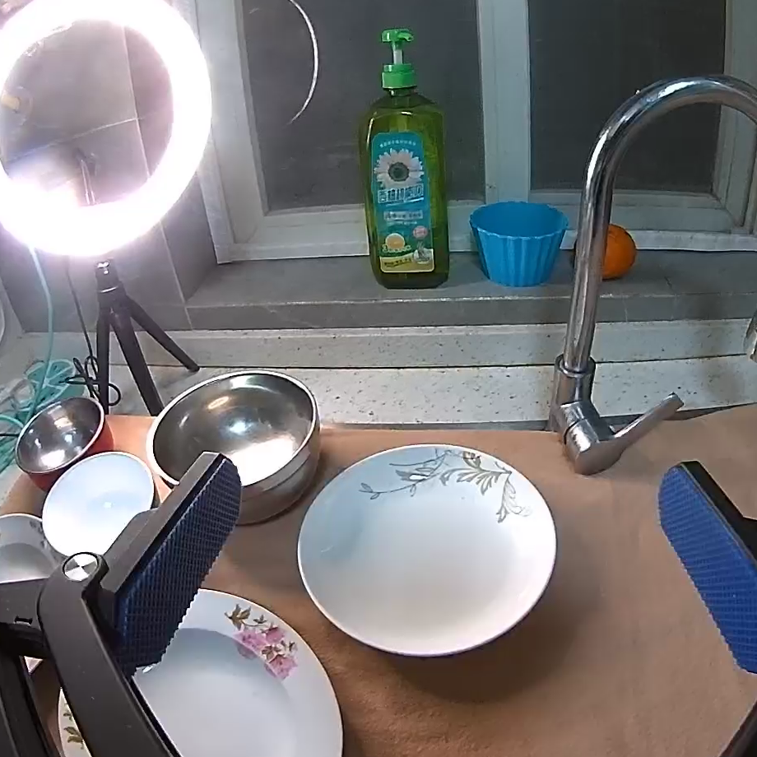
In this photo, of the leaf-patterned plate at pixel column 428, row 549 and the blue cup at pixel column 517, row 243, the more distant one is the blue cup.
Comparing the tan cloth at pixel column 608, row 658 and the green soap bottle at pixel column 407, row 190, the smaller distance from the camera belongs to the tan cloth.
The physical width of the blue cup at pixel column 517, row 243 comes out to 9.7 centimetres.
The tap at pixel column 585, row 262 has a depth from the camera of 36.5 centimetres.
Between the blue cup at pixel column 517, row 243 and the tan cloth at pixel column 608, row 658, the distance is 40.5 centimetres.
